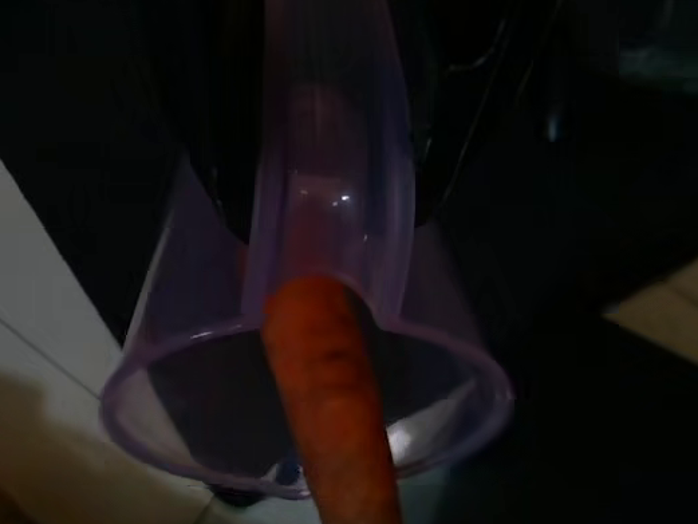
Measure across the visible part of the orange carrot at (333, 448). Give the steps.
True span ~ 1.4 cm
Opposite edges: (300, 457), (388, 436)
Apparent span = sqrt((388 - 300)**2 + (457 - 436)**2) = 90 px
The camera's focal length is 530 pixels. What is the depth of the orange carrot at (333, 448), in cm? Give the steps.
Distance from the camera = focal length * true span / apparent span = 530 * 1.4 / 90 = 8.2 cm
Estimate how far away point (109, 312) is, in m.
0.835
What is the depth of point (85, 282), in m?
0.838
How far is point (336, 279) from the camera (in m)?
0.078
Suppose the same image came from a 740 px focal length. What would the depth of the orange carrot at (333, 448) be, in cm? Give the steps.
Distance from the camera = focal length * true span / apparent span = 740 * 1.4 / 90 = 11.5 cm
